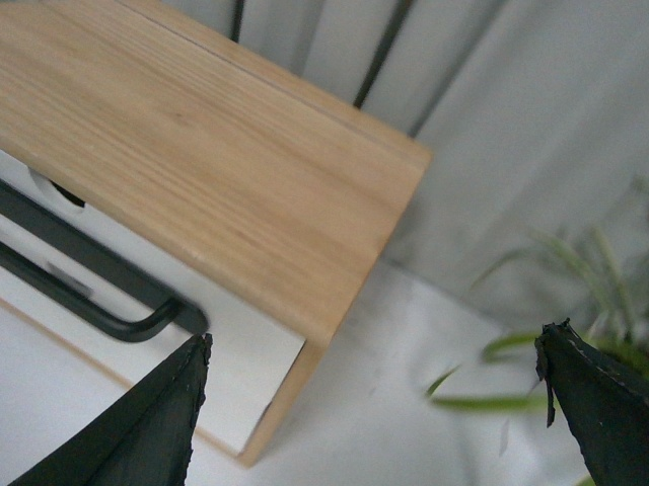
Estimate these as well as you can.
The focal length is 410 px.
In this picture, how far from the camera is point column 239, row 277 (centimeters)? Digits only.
20.5
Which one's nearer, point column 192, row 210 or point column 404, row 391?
point column 192, row 210
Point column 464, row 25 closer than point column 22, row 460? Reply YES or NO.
NO.
